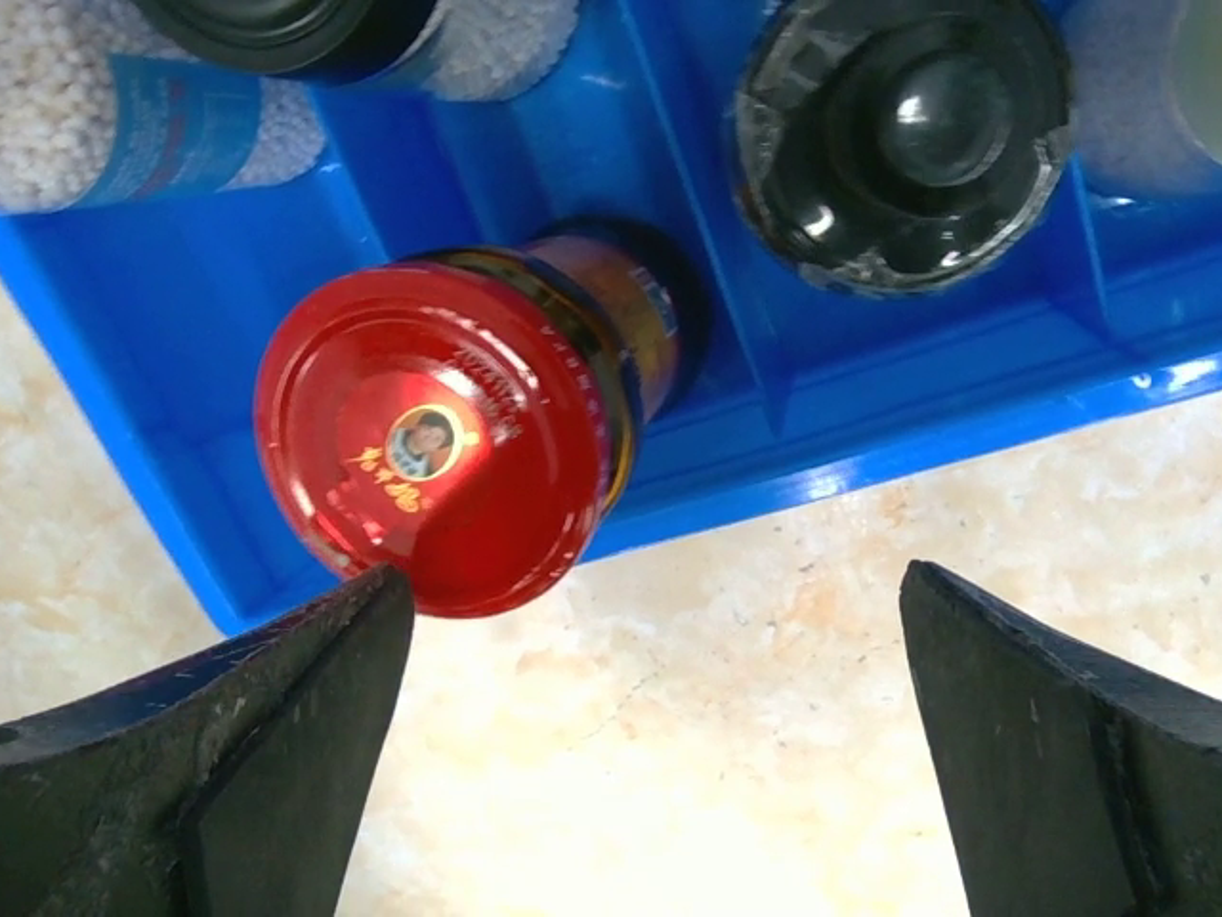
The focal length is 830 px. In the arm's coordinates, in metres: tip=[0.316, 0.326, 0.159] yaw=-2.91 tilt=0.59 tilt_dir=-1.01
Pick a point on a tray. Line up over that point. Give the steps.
Tray: pixel (1146, 306)
Where the gripper would land: (711, 472)
Error right in the picture ≈ 0.102 m
Error up in the picture ≈ 0.041 m
Picture right, in the arm's axes = (cos(yaw), sin(yaw)) = (cos(-2.91), sin(-2.91)) = (-0.973, -0.230)
Picture up, in the arm's axes = (-sin(yaw), cos(yaw)) = (0.230, -0.973)
Move = error right × picture right + error up × picture up = 0.102 × (-0.973, -0.230) + 0.041 × (0.230, -0.973) = (-0.090, -0.063) m
Target = tip + move = (0.316, 0.326) + (-0.090, -0.063) = (0.226, 0.263) m
Length of the move = √((-0.090)² + (-0.063)²) = 0.110 m
Lined up before moving (within 0.02 m)? 0.110 ≥ 0.02, so no
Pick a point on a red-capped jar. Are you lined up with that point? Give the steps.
Red-capped jar: pixel (466, 381)
Where the gripper would land: (711, 472)
Error right in the picture ≈ -0.031 m
Error up in the picture ≈ 0.036 m
Picture right, in the arm's axes = (cos(yaw), sin(yaw)) = (cos(-2.91), sin(-2.91)) = (-0.973, -0.230)
Picture up, in the arm's axes = (-sin(yaw), cos(yaw)) = (0.230, -0.973)
Move = error right × picture right + error up × picture up = -0.031 × (-0.973, -0.230) + 0.036 × (0.230, -0.973) = (0.038, -0.028) m
Target = tip + move = (0.316, 0.326) + (0.038, -0.028) = (0.354, 0.298) m
Length of the move = √(0.038² + (-0.028)²) = 0.047 m
Lined up (within 0.02 m)? 0.047 ≥ 0.02, so no
